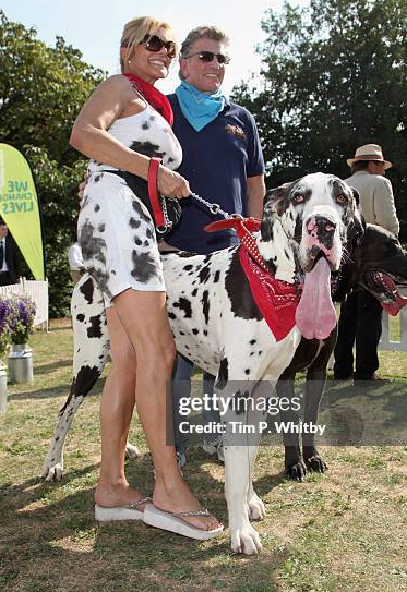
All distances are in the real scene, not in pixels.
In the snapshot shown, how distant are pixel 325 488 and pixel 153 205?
1.96m

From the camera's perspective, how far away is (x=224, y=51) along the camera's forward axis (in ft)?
13.3

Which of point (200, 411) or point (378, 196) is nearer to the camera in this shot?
point (200, 411)

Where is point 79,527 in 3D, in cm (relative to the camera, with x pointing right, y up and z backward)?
(-64, -120, -319)

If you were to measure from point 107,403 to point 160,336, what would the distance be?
19.8 inches

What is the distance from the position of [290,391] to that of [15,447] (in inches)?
84.3

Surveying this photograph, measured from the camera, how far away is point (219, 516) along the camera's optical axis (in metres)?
3.31

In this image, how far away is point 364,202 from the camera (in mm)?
6746

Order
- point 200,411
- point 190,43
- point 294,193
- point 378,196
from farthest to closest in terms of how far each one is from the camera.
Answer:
point 378,196 > point 200,411 > point 190,43 > point 294,193

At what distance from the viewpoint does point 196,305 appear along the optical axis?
3.37 metres

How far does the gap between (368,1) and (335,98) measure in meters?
5.28

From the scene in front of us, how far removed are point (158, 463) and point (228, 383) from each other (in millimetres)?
546

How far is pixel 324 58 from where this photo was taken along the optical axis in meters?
29.9

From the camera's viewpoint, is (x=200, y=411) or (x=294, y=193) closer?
(x=294, y=193)

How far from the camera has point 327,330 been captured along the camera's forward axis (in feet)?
8.83

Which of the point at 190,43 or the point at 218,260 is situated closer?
the point at 218,260

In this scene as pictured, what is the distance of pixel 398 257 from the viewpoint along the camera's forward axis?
15.7 feet

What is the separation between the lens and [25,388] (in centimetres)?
714

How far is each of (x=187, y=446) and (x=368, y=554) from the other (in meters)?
2.08

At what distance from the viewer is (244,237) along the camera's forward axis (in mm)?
3134

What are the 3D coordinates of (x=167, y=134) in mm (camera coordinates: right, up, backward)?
(-180, 807, -3100)

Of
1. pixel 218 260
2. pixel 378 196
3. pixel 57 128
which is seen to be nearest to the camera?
pixel 218 260

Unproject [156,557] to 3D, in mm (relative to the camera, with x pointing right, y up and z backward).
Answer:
(-215, -1200, -2823)
